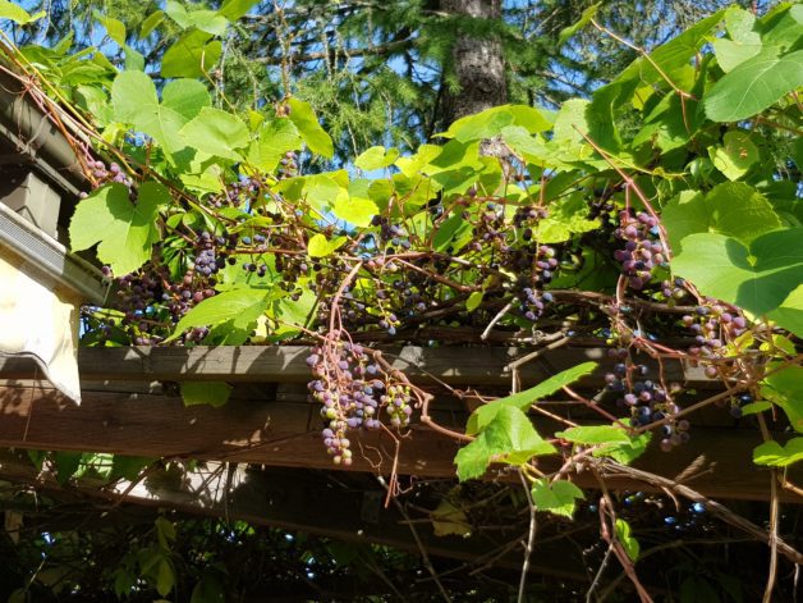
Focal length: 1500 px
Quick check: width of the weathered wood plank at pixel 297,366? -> It measures about 0.11 meters.
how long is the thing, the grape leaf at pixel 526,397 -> 0.15 meters or so.
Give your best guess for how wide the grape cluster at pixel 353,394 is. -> It's about 0.09 meters across.
